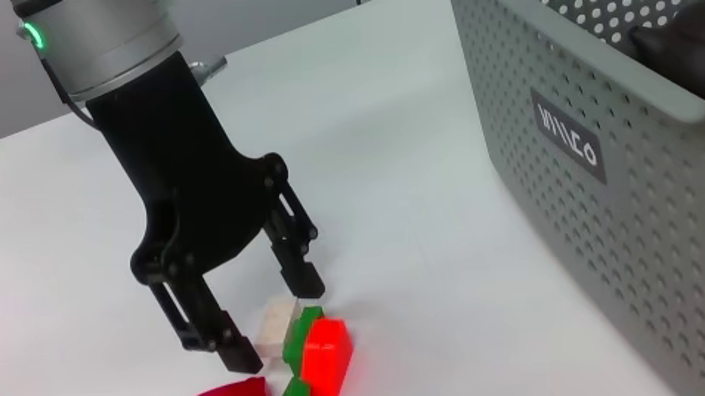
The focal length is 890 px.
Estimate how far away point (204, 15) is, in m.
0.90
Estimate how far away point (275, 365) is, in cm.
43.7
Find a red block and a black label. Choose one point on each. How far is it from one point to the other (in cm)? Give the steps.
Red block: at (328, 347), depth ≈ 41.2 cm
Black label: at (554, 123), depth ≈ 36.7 cm
Offset across the image ≈ 14.0 cm
Depth offset = 41.2 - 36.7 = 4.5 cm
Straight-line distance = √(offset across the image² + depth offset²) = √(14.0² + 4.5²) = 14.7 cm
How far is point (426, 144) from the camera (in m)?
0.57
